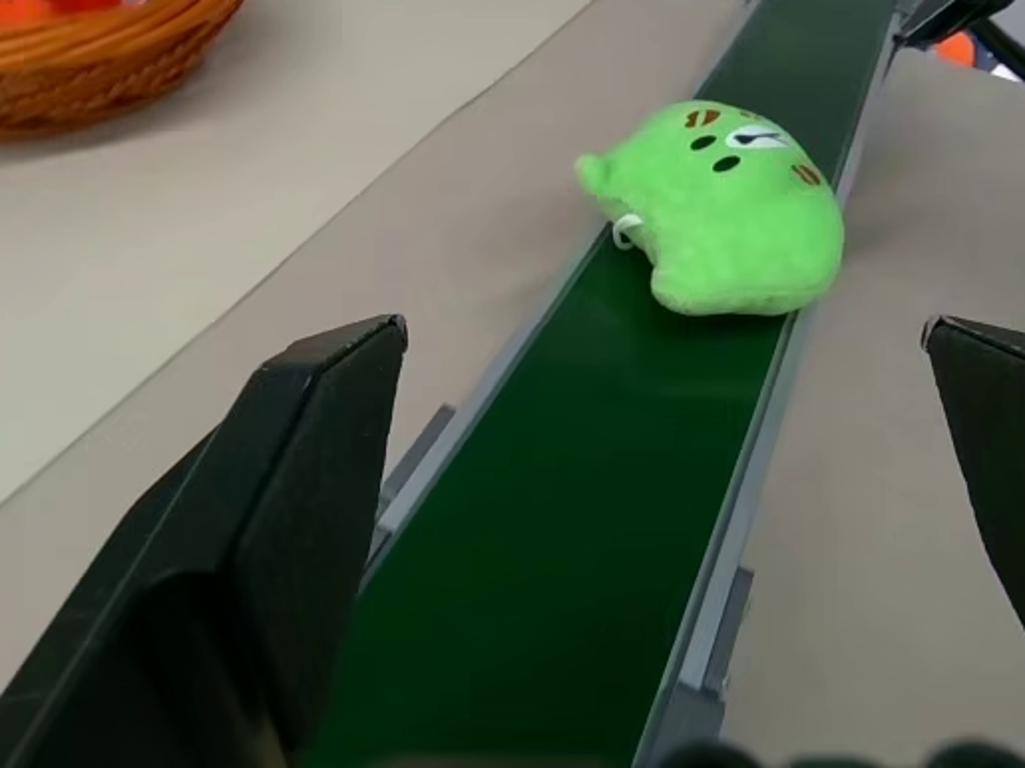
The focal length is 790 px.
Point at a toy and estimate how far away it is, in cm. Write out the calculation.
Position in the image: (727, 211)
Edges: (647, 258), (810, 162)
Apparent size = sqrt((810 - 647)^2 + (258 - 162)^2) = 189 px
True size ≈ 6.4 cm
Distance = focal length * true size / apparent size = 790 * 6.4 / 189 = 26.8 cm
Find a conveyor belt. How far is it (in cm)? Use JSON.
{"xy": [617, 472], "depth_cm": 20.2}
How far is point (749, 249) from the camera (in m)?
0.244
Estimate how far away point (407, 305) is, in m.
0.352
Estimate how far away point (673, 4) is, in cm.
62.2
